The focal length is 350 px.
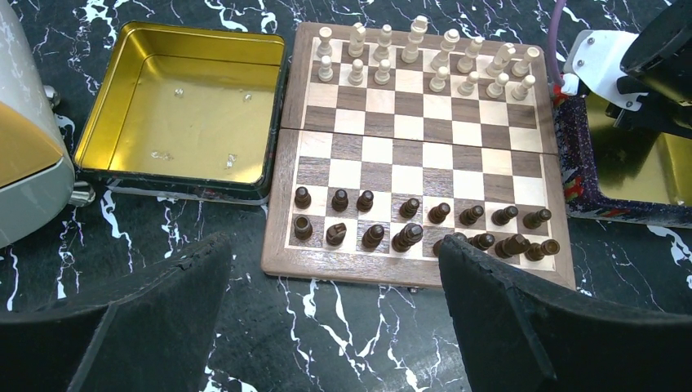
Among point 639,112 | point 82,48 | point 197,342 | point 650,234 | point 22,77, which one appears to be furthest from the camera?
point 82,48

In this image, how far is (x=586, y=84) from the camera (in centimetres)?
33.2

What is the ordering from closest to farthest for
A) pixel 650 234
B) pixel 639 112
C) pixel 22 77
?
pixel 22 77 < pixel 639 112 < pixel 650 234

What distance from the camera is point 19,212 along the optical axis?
0.282 m

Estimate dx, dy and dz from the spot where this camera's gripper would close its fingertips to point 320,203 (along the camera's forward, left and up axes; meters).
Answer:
(0.184, 0.016, 0.014)

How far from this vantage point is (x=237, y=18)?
0.434 m

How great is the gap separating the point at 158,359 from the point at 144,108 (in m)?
0.365

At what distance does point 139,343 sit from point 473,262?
0.311 feet

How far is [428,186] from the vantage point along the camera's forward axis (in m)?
0.345

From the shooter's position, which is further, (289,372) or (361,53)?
(361,53)

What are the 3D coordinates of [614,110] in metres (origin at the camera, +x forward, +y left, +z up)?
(0.348, -0.275, 0.089)

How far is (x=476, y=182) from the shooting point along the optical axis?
348 millimetres

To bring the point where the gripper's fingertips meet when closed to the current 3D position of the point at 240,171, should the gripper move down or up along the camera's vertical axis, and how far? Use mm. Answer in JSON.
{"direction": "up", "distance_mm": 46}

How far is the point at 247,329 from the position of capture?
0.318 metres

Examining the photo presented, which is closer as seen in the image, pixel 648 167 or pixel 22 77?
pixel 22 77

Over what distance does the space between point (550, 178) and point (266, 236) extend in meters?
0.287

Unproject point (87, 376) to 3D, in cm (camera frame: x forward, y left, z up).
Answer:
(6.4, 4.6, -3.2)

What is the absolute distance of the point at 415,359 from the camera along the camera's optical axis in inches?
12.47

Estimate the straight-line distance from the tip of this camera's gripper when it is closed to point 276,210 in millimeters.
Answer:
189

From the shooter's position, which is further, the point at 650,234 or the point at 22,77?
the point at 650,234

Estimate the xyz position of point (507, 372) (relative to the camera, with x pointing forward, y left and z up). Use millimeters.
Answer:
(89, -43, -44)

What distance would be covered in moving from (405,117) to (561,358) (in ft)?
1.063

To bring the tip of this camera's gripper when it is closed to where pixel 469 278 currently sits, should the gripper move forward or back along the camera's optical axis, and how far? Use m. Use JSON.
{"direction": "back", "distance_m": 0.035}

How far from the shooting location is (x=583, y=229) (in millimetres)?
365

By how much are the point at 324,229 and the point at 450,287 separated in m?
0.200

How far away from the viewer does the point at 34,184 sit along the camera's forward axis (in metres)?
0.265

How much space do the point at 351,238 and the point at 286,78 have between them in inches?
7.19
